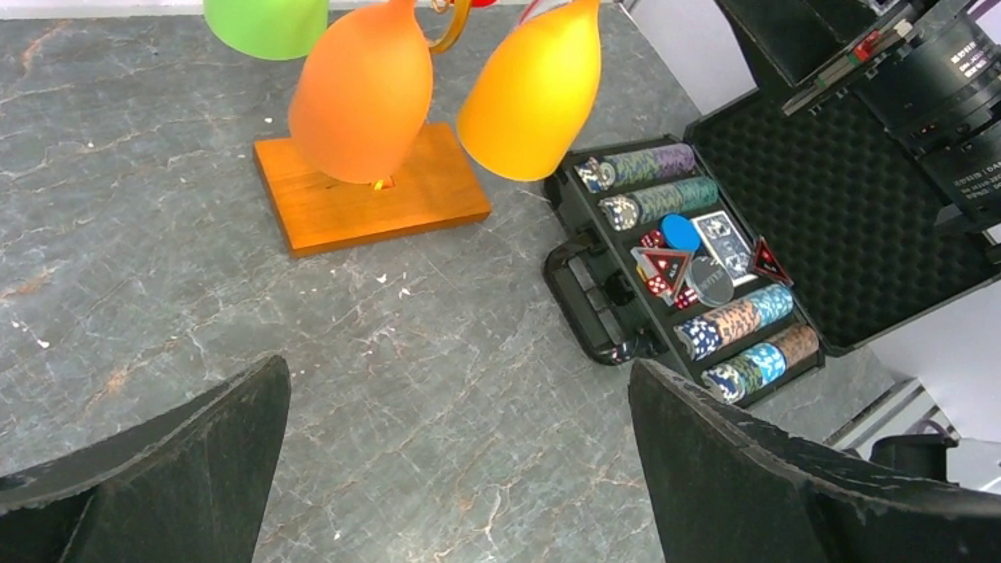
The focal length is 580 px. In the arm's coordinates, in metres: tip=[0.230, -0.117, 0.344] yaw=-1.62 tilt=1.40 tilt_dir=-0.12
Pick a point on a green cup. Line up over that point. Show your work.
Green cup: at (264, 10)
Where the gripper would land: (310, 534)
Offset right in the image: about -0.085 m
Offset up in the image: about 0.277 m
Image right, in the arm's axes = (cos(yaw), sin(yaw)) = (cos(-1.62), sin(-1.62)) = (-0.049, -0.999)
Image up, in the arm's axes = (-sin(yaw), cos(yaw)) = (0.999, -0.049)
Move = offset right * image right + offset up * image up = -0.085 * (-0.049, -0.999) + 0.277 * (0.999, -0.049) = (0.281, 0.071) m
Target = tip + move = (0.230, -0.117) + (0.281, 0.071) = (0.511, -0.046) m
Length of the move = sqrt(0.281^2 + 0.071^2) = 0.290 m
Lined up before the move (within 0.02 m)? 0.290 >= 0.02, so no
